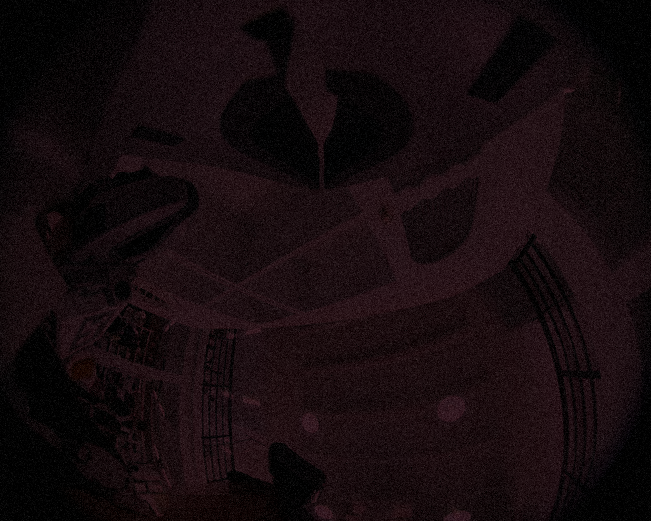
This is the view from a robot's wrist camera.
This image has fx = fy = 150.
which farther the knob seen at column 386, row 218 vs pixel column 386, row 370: Pixel column 386, row 370.
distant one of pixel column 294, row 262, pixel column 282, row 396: Pixel column 282, row 396.
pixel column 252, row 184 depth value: 42.0 centimeters.
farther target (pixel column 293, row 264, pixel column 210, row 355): Pixel column 210, row 355.
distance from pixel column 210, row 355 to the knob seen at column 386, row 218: 532.8 centimeters.
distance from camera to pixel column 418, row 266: 39.5 centimeters.
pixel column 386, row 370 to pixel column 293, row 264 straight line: 396.6 centimeters.
